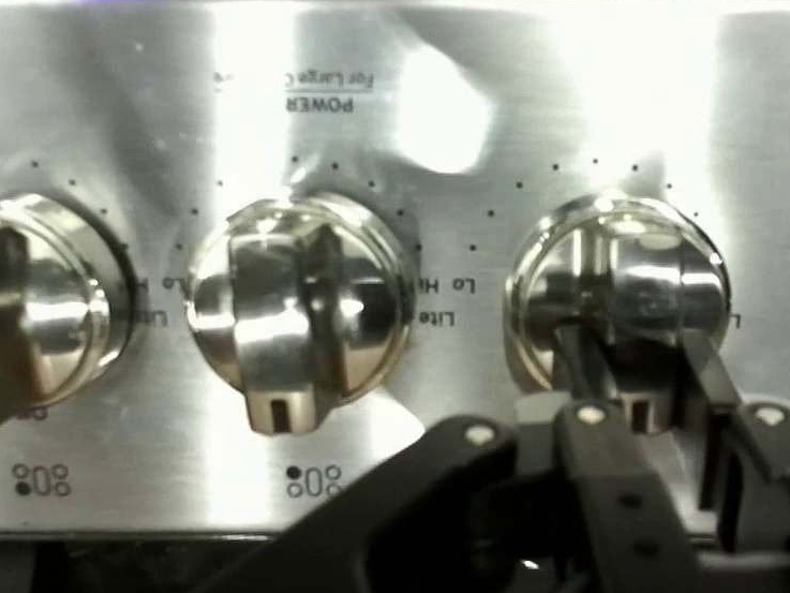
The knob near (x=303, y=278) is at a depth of 16.8 cm.
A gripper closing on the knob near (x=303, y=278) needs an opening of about 5.3 cm.
